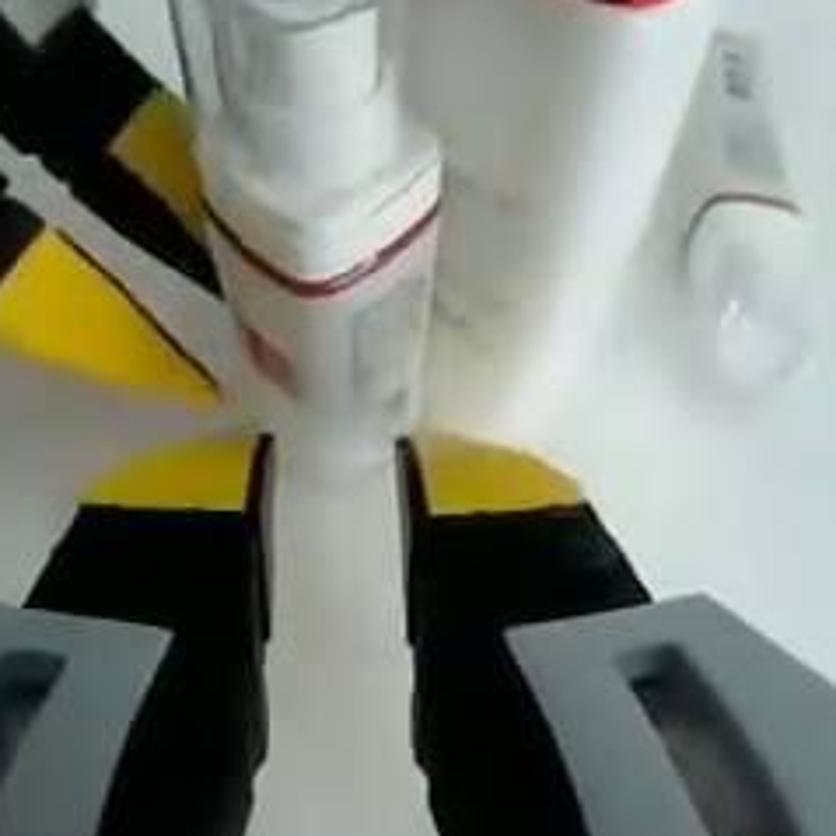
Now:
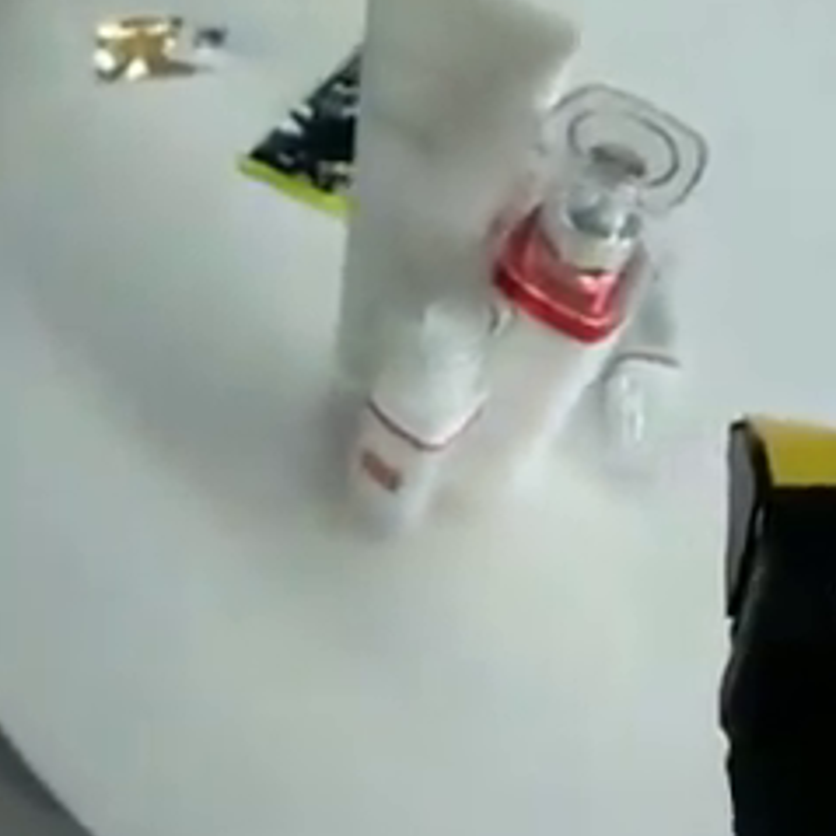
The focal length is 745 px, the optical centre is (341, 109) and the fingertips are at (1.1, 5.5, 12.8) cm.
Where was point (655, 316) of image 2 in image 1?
[761, 141]
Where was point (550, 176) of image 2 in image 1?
out of view
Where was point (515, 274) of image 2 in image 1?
out of view
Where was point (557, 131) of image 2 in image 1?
out of view
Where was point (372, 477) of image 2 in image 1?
[265, 375]
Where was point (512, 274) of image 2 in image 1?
out of view
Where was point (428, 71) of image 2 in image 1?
out of view
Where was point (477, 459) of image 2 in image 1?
[451, 345]
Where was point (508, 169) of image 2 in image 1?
out of view
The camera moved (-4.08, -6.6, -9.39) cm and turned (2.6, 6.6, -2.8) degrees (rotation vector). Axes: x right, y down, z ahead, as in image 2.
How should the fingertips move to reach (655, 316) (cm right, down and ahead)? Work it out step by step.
Match in image 1: (761, 141)
Lens distortion: too large to triangulate
Depth ≈ 29.2 cm
Right of the camera ≈ 13.6 cm
Down from the camera ≈ 9.0 cm
From the fingertips = (right, down, depth) − fingertips = (13.6, 9.0, 29.2) − (1.1, 5.5, 12.8) = (12.5, 3.5, 16.4) cm
Would the fingertips close on that exact spot? no
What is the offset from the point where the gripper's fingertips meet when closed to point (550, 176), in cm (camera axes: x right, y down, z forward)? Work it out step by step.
Match in image 1: out of view, so can't triangulate
Depth ≈ 17.4 cm
Right of the camera ≈ 5.1 cm
Down from the camera ≈ 1.6 cm
From the fingertips = (right, down, depth) − fingertips = (5.1, 1.6, 17.4) − (1.1, 5.5, 12.8) = (4.0, -3.9, 4.6) cm
Would the fingertips close on that exact spot? no
